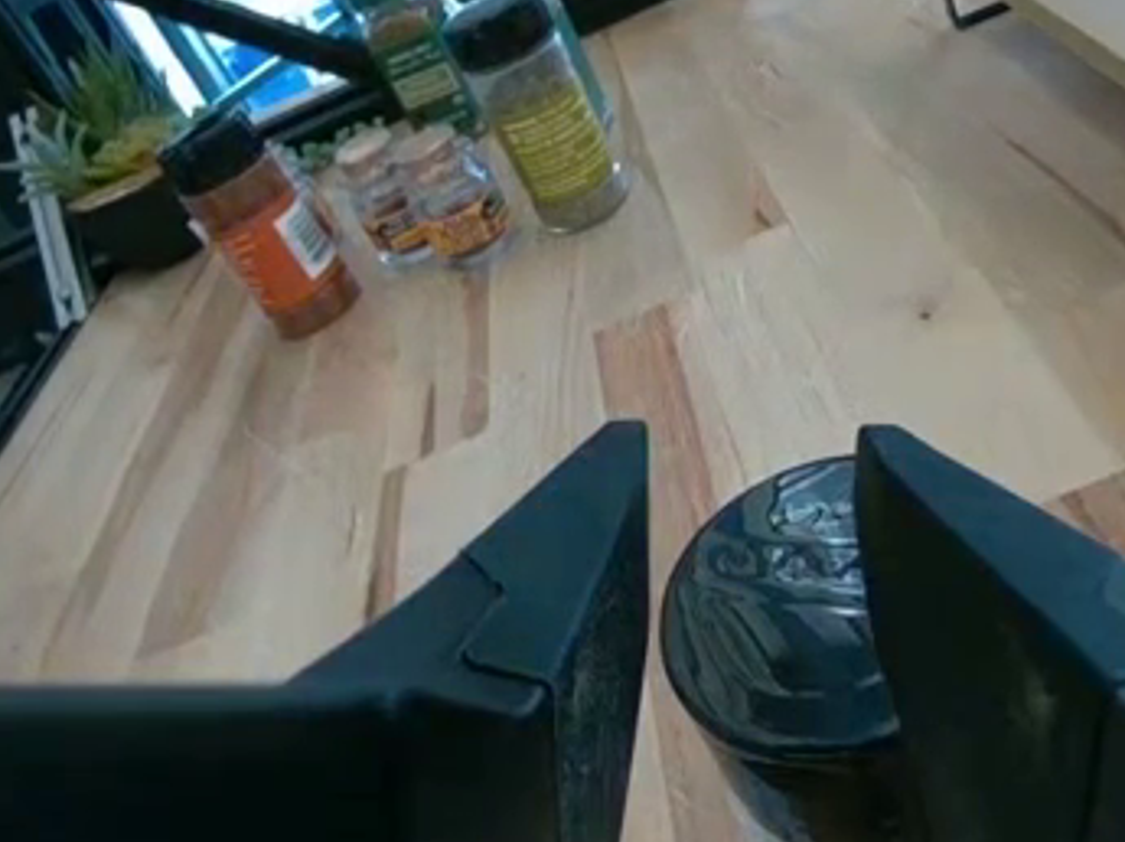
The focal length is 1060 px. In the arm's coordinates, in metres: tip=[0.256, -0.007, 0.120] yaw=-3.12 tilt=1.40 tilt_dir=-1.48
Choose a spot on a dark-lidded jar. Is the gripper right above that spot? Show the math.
Dark-lidded jar: pixel (787, 608)
Where the gripper would land: (828, 625)
Error right in the image ≈ -0.004 m
Error up in the image ≈ 0.004 m
Image right, in the arm's axes = (cos(yaw), sin(yaw)) = (cos(-3.12), sin(-3.12)) = (-1.000, -0.022)
Image up, in the arm's axes = (-sin(yaw), cos(yaw)) = (0.022, -1.000)
Move = error right × image right + error up × image up = -0.004 × (-1.000, -0.022) + 0.004 × (0.022, -1.000) = (0.004, -0.004) m
Target = tip + move = (0.256, -0.007) + (0.004, -0.004) = (0.260, -0.011) m
Length of the move = √(0.004² + (-0.004)²) = 0.006 m
Lined up (within 0.02 m)? 0.006 < 0.02, so yes
